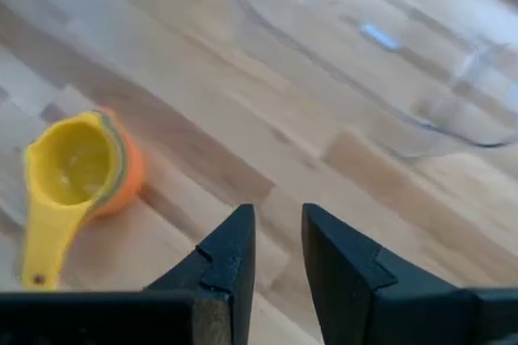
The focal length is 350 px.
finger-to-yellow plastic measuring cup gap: 248 mm
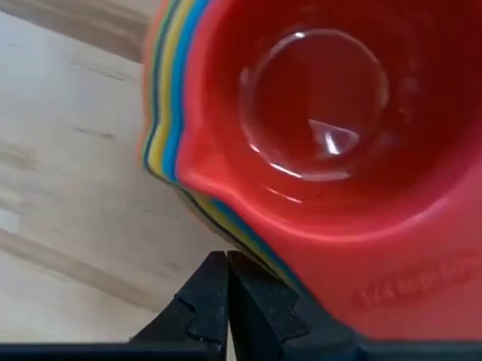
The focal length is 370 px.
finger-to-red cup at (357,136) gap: 66 mm
